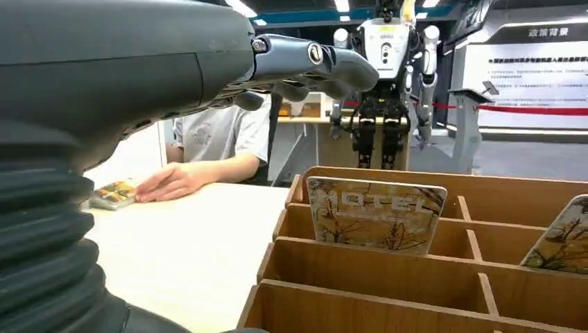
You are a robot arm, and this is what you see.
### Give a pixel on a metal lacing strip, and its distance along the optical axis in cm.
not in frame

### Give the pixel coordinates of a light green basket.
not in view

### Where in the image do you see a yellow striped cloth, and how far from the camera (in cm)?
can't see any yellow striped cloth

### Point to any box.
388,267

